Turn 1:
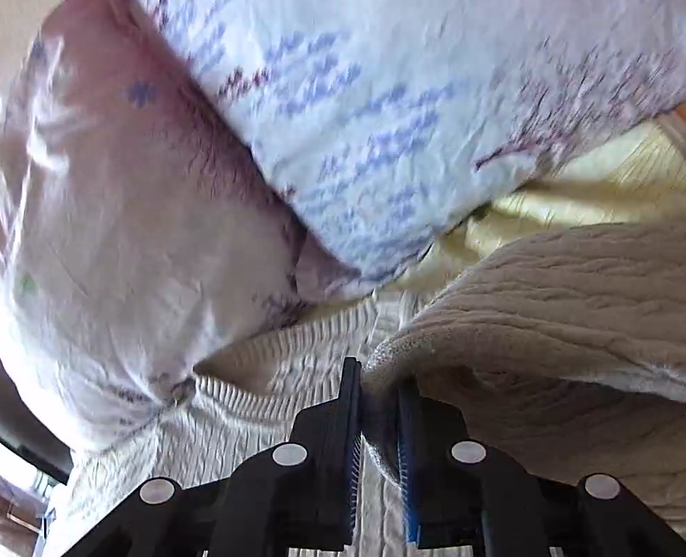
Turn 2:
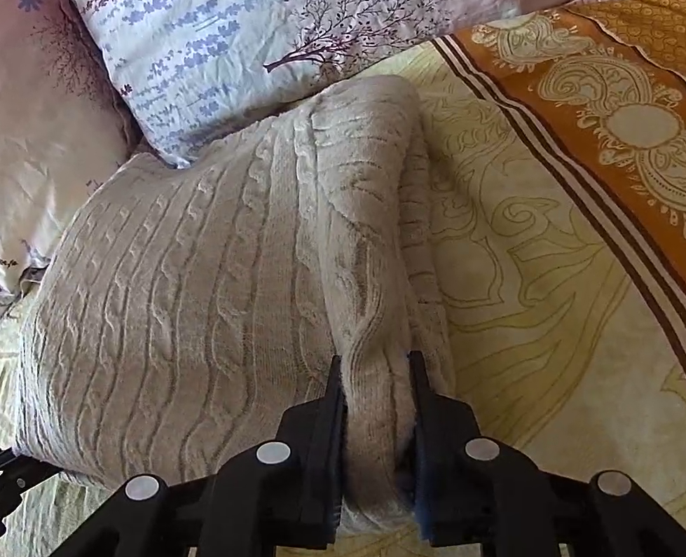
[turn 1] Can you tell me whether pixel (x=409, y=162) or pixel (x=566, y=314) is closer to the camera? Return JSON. {"value": "pixel (x=566, y=314)"}
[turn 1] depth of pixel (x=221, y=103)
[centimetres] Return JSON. {"value_cm": 26.7}
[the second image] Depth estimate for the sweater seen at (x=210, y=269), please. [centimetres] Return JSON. {"value_cm": 16.5}
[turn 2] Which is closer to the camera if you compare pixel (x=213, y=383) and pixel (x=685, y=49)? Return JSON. {"value": "pixel (x=213, y=383)"}
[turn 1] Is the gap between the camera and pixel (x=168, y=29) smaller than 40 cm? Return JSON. {"value": true}
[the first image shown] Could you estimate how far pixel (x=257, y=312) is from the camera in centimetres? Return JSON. {"value_cm": 35.9}
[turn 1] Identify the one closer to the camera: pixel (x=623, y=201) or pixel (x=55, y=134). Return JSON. {"value": "pixel (x=623, y=201)"}
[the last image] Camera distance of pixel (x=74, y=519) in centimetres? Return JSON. {"value_cm": 17.4}
